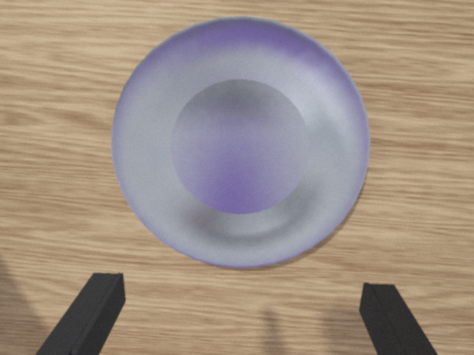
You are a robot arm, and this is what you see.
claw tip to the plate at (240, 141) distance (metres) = 0.22
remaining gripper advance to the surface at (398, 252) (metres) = 0.22
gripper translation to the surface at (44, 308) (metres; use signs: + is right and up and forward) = (-0.22, -0.19, +0.22)
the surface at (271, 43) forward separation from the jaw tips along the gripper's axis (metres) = 0.20
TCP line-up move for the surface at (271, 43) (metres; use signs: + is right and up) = (+0.02, +0.08)
